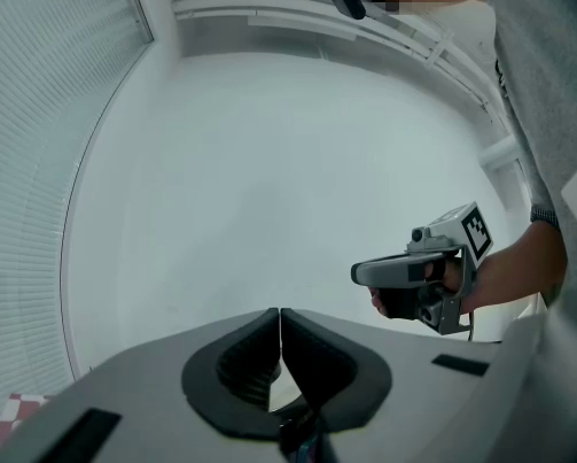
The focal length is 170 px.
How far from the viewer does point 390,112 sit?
3.153 feet

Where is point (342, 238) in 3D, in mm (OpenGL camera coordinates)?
(237, -31, -748)

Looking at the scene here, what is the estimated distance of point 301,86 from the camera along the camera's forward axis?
0.876m

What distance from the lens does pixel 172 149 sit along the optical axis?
0.694m

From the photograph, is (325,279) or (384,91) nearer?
(325,279)

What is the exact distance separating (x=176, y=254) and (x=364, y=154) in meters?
1.036

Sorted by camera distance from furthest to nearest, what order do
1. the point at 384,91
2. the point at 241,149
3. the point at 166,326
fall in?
the point at 384,91, the point at 241,149, the point at 166,326

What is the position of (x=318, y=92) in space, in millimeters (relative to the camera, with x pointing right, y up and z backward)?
(197, 857, -887)

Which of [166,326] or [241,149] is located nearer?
[166,326]

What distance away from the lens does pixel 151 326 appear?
1.850 ft

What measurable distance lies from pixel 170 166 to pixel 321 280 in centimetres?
86.5

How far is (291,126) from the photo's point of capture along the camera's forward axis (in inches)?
31.79

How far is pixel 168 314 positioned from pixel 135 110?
990 millimetres

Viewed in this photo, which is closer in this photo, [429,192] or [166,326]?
[166,326]

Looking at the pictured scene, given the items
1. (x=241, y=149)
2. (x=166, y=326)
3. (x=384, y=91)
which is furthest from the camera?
(x=384, y=91)

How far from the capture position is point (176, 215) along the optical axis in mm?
655

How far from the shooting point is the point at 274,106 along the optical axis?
2.682 ft

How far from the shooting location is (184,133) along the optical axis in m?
0.716

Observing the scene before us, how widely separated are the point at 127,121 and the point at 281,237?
3.035 feet

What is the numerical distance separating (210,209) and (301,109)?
730mm

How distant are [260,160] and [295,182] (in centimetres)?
19.0

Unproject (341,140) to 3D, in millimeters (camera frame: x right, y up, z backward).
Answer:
(287, 480, -839)

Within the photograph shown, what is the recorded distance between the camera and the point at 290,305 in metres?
0.666
